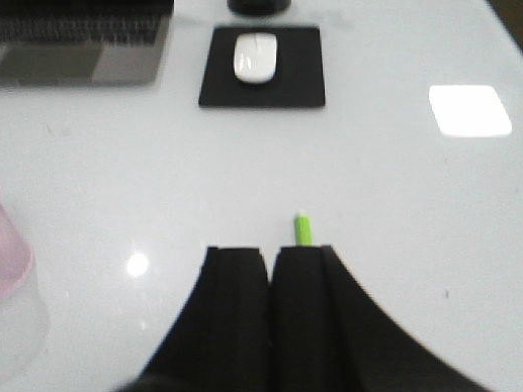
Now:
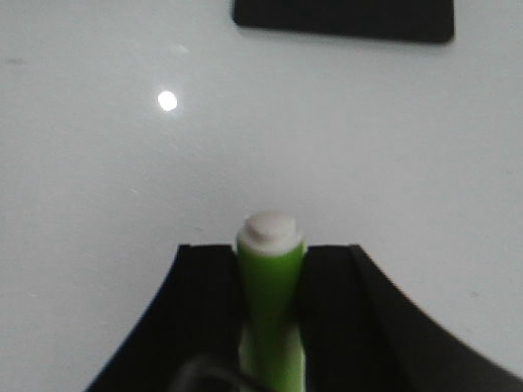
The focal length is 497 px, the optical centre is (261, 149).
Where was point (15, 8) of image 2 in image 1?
[67, 109]
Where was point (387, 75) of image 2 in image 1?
[290, 128]
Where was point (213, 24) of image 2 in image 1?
[187, 110]
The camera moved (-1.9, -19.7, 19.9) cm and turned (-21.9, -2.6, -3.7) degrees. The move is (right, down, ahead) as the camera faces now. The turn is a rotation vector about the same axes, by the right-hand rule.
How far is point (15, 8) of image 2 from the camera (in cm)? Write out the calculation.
Same point in image 1: (67, 109)
Lens distortion: small
Without the rotation = (67, 109) rotated by (21.9, 2.6, 3.7) degrees = (82, -110)
Parallax in y = -110 - 8 = -118 px
Pixels from centre = -110 - 149 = -259 px
Depth = (focal length × move down - pixels from centre × move ahead) / parallax = (497 × (-19.7) - (-259) × 19.9) / (-118) = (-9790.9 - (-5154.1)) / (-118) = -4636.8 / (-118) = 39.3 cm
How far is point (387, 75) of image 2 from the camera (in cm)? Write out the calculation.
Same point in image 1: (290, 128)
Lens distortion: small
Without the rotation = (290, 128) rotated by (21.9, 2.6, 3.7) degrees = (325, -73)
Parallax in y = -73 - 75 = -148 px
Pixels from centre = -73 - 149 = -222 px
Depth = (focal length × move down - pixels from centre × move ahead) / parallax = (497 × (-19.7) - (-222) × 19.9) / (-148) = (-9790.9 - (-4417.8)) / (-148) = -5373.1 / (-148) = 36.3 cm
